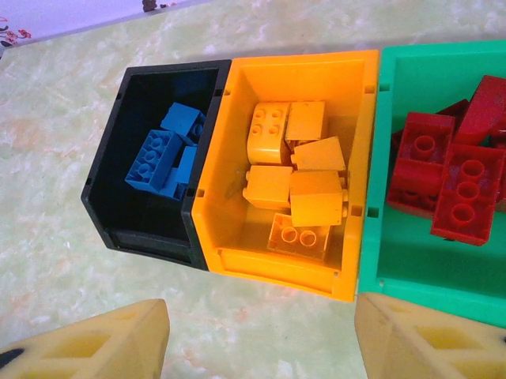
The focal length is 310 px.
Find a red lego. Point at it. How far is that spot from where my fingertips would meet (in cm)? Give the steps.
Where the fingertips would meet: pixel (261, 310), depth ≈ 9.3 cm
Red lego: pixel (462, 219), depth ≈ 20.0 cm
Ahead = object depth - fingertip depth = 20.0 - 9.3 = 10.7 cm
Right of the fingertips ≈ 13.5 cm
Down from the fingertips ≈ -1.7 cm
Total distance = √(ahead² + right² + down²) = √(10.7² + 13.5² + (-1.7)²) = 17.3 cm
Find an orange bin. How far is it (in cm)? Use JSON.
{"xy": [232, 228], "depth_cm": 27.5}
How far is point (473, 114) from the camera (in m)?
0.204
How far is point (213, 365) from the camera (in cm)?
27.0
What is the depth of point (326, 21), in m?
0.342
